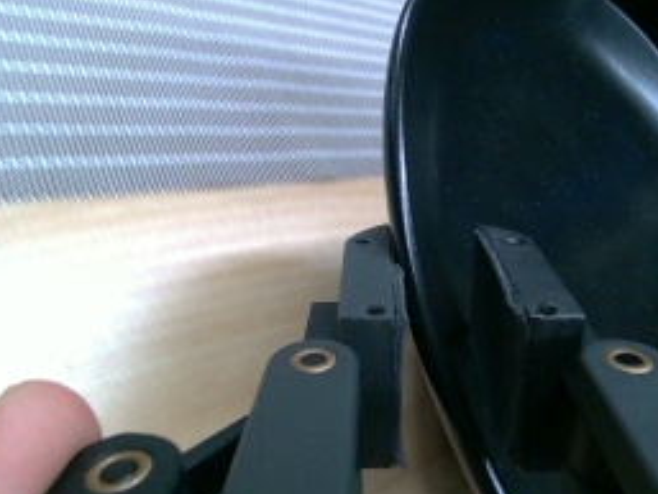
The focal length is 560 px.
Q1. What's the spatial distance between the surface at 144,346 and the plate seen at 613,193? (in inches) Digits only.
A1. 6.5

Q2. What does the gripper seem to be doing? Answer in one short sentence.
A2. It seems to be gripping a dark, shiny dish by its rim.

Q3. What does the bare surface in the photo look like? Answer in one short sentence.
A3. It is a smooth, light-coloured surface that looks like wood.

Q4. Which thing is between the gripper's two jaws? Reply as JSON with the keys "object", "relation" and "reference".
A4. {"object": "rim of the dark dish", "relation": "between", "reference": "gripper jaws"}

Q5. depth from camera for the surface at 26,121
(in inches) Digits only.
A5. 7.3

Q6. Tell me the distance from the camera to the plate seen at 613,193. (in inches) Digits only.
A6. 7.5

